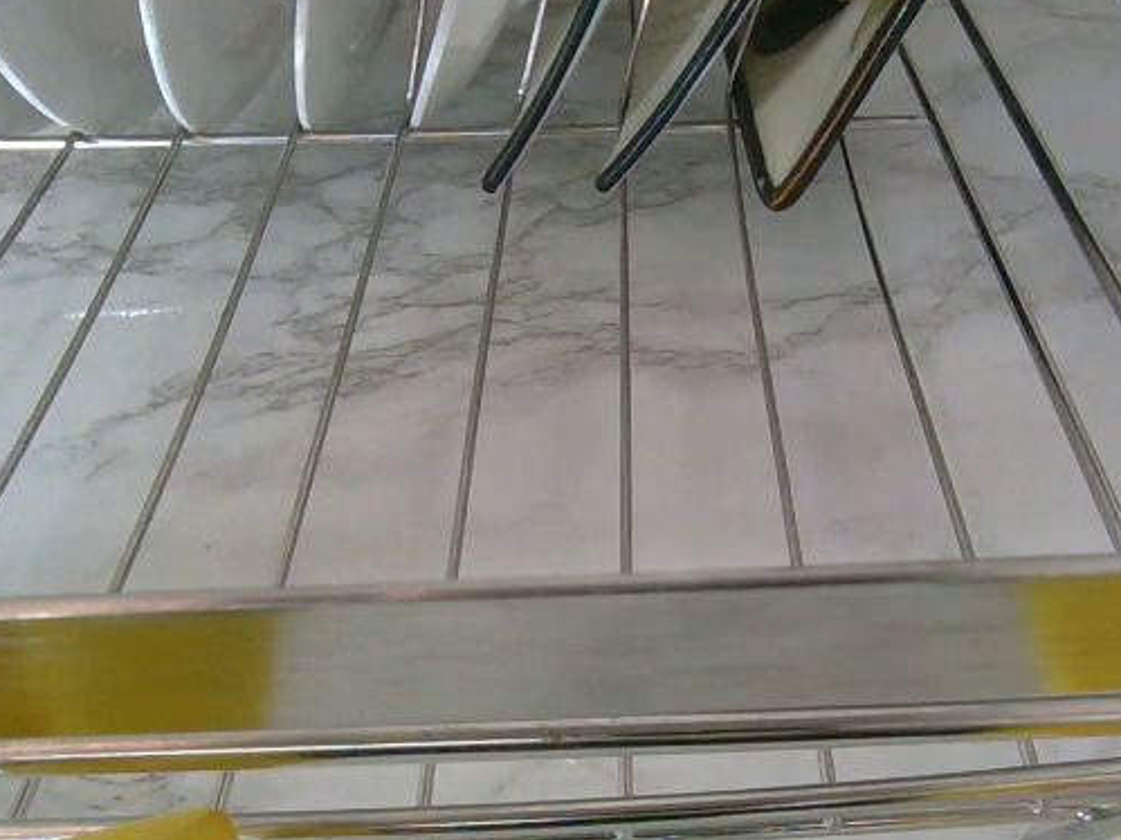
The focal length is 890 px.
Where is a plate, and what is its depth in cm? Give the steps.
Position in the image: (216, 28)
Edge pixels: (151, 52), (284, 52)
Size in the image = 284 - 151 = 133 px
Real size ≈ 3.2 cm
Depth = focal length × real size / size in the image = 890 × 3.2 / 133 = 21.4 cm
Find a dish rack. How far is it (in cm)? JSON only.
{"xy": [625, 668], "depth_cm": 5.2}
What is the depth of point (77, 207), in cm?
26.9
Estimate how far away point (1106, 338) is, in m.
0.23
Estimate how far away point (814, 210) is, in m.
0.26
